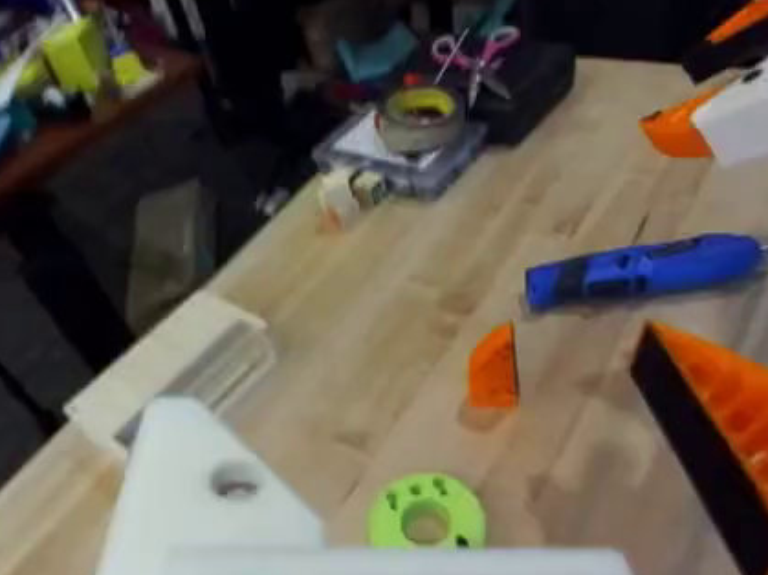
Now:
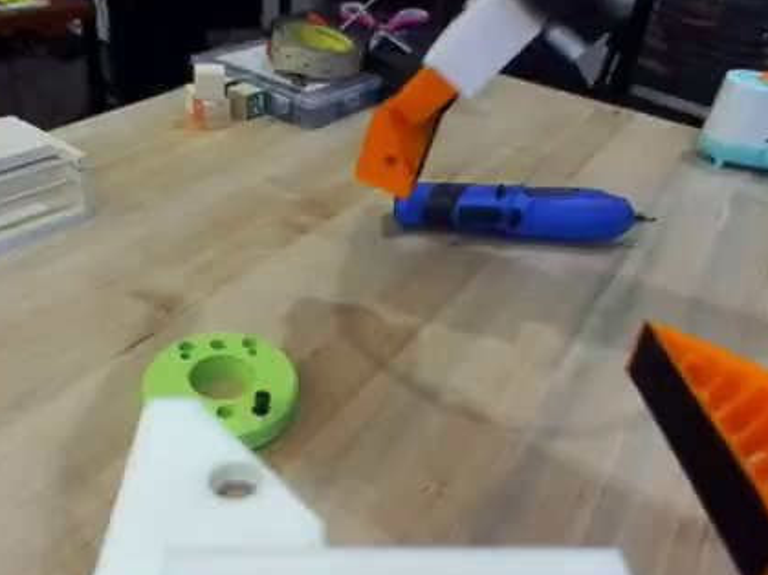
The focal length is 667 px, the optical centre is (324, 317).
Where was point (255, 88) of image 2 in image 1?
[376, 176]
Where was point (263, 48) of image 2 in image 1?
[370, 120]
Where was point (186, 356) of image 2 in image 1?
[393, 506]
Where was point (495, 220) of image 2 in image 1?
[624, 287]
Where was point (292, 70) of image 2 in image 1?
[404, 149]
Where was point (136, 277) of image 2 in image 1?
[333, 419]
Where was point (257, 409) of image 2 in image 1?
[459, 549]
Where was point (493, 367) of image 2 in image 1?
[646, 455]
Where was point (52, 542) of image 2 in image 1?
out of view
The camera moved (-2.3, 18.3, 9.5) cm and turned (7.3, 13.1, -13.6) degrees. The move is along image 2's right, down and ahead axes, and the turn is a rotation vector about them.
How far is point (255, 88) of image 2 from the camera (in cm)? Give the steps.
In image 1: (376, 176)
Lens distortion: small
Corrected for the turn = (376, 176) rotated by (-7.3, -13.1, 13.6) degrees = (246, 260)
Disparity in y = 260 - 88 = 172 px
Pixels from centre = 260 - 317 = -57 px
Depth = (focal length * move down - pixels from centre * move ahead) / disparity = (667 * 18.3 - (-57) * 9.5) / 172 = (12206.1 - (-541.5)) / 172 = 12747.6 / 172 = 74.1 cm
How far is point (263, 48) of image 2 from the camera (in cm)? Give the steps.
In image 1: (370, 120)
Lens distortion: small
Corrected for the turn = (370, 120) rotated by (-7.3, -13.1, 13.6) degrees = (253, 207)
Disparity in y = 207 - 48 = 159 px
Pixels from centre = 207 - 317 = -110 px
Depth = (focal length * move down - pixels from centre * move ahead) / disparity = (667 * 18.3 - (-110) * 9.5) / 159 = (12206.1 - (-1045)) / 159 = 13251.1 / 159 = 83.3 cm
